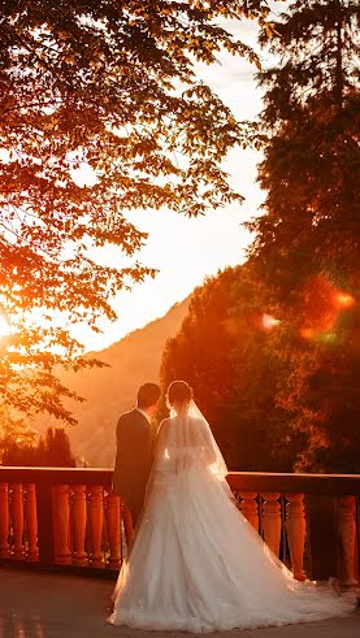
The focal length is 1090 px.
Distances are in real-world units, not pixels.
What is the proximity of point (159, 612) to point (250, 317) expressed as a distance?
3545 cm

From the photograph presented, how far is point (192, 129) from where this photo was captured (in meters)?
14.8

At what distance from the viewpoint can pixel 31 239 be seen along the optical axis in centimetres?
1735

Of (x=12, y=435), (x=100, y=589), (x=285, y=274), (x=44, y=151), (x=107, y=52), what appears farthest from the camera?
(x=285, y=274)

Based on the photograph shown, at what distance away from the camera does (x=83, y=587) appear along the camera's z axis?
448 inches

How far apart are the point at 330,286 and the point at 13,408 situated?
11.1 metres

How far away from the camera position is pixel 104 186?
16.8 m

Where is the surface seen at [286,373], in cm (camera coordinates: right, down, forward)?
(378, 194, 3867)

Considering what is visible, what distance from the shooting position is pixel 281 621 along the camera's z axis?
8827 millimetres

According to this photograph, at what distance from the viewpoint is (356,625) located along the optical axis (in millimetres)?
8811

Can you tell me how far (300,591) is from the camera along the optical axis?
955 centimetres

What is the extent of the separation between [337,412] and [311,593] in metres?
23.5

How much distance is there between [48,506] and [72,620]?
10.3ft

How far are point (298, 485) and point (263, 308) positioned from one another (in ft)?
79.1

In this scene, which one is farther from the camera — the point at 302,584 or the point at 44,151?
the point at 44,151

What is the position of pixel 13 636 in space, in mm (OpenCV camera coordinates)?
(-1336, 2547, 8714)

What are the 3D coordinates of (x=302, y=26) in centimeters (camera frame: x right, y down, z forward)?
(377, -902, 3363)

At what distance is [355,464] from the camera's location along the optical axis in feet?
105

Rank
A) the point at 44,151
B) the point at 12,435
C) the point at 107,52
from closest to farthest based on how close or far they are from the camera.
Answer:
the point at 107,52, the point at 44,151, the point at 12,435

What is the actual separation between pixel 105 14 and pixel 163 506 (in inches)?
267

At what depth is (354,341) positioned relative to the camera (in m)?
31.8

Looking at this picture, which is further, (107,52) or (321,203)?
(321,203)

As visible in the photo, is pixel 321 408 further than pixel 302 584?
Yes
